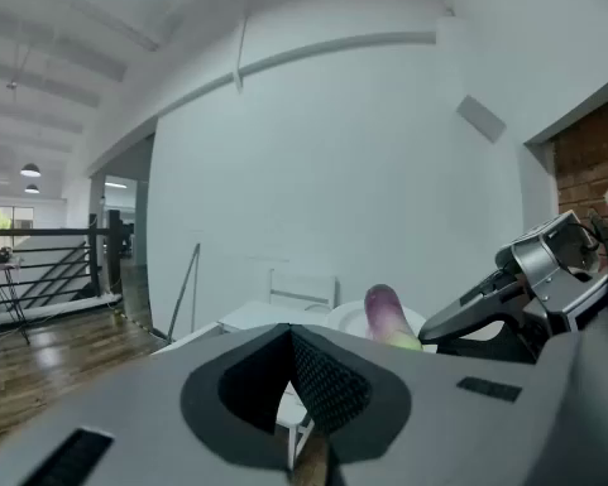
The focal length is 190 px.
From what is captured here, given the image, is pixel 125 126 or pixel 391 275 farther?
pixel 125 126

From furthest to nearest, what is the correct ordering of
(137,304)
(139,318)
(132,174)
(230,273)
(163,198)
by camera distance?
(132,174)
(137,304)
(139,318)
(163,198)
(230,273)

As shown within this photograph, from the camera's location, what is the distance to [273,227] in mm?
976

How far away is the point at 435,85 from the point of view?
0.676 m

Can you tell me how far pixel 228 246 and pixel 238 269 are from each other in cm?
15.1

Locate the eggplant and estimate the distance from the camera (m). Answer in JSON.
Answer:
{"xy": [386, 313], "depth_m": 0.198}

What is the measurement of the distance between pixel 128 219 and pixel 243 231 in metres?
4.932

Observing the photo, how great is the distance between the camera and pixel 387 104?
0.761 m

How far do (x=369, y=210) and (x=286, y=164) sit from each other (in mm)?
476

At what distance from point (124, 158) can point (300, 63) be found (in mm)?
4405

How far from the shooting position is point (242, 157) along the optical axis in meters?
1.022

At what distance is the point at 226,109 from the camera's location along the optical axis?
1052 mm

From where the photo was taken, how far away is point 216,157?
108.4 centimetres

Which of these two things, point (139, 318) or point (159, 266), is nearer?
point (159, 266)

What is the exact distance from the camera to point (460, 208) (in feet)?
2.292

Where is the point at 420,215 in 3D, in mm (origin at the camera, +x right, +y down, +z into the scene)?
(501, -114, 758)

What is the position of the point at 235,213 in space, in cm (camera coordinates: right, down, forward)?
(-39.5, -16.8, 105.0)

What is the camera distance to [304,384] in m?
0.091
